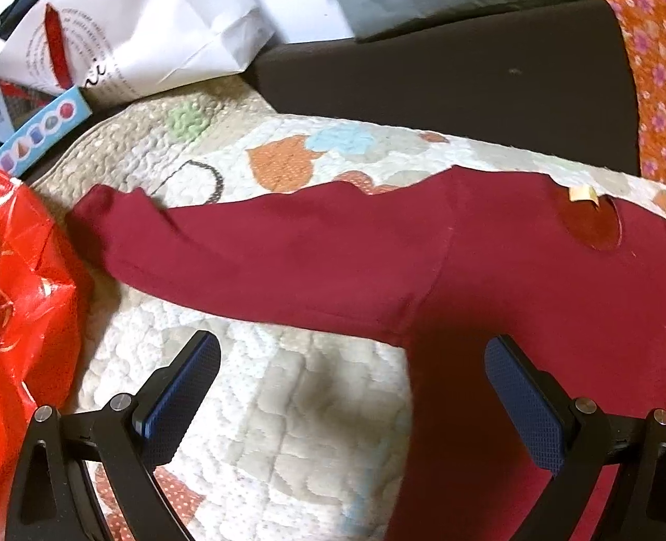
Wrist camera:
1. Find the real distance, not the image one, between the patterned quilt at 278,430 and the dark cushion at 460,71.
The straight-line distance between the patterned quilt at 278,430 and the dark cushion at 460,71 is 43.1 cm.
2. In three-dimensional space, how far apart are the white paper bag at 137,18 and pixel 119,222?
The Euclidean distance from the white paper bag at 137,18 to pixel 119,222 measures 28.8 cm.
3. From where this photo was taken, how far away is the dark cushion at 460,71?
Along the camera's viewing axis, the dark cushion at 460,71 is 33.1 cm out.
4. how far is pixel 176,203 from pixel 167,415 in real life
The actual distance between pixel 167,415 and pixel 176,203 is close to 28.6 cm.
